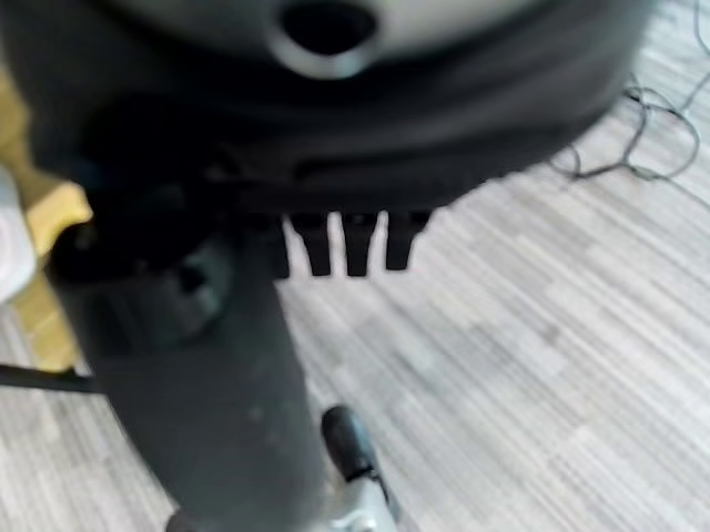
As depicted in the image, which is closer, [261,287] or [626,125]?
[261,287]

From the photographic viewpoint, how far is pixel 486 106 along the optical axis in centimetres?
6.0

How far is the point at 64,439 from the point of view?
0.583 meters

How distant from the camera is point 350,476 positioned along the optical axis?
474 mm

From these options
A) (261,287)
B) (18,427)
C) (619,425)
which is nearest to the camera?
(261,287)

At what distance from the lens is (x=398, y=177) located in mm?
71

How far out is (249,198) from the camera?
3.01 inches

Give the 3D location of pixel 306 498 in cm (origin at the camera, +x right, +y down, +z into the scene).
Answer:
(-1.7, 7.9, 11.8)

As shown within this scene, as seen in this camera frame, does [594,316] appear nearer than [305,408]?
No

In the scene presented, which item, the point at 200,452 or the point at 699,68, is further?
the point at 699,68

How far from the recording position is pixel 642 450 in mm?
452

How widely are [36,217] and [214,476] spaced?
0.469 m

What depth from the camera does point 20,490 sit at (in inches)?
22.01

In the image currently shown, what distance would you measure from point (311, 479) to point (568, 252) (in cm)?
60.1

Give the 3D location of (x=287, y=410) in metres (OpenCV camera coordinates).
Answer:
(-0.019, 0.039, 0.097)

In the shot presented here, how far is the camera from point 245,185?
0.241 feet

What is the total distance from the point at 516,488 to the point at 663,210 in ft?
1.700

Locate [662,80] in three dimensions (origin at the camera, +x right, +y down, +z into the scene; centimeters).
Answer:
(61.4, -38.9, 65.1)

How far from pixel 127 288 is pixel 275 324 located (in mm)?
36

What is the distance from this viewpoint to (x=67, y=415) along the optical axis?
1.964 feet

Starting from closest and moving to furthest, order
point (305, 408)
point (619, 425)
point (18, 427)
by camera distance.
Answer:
point (305, 408), point (619, 425), point (18, 427)

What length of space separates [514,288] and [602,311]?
0.437ft

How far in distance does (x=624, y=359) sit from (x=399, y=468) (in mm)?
372
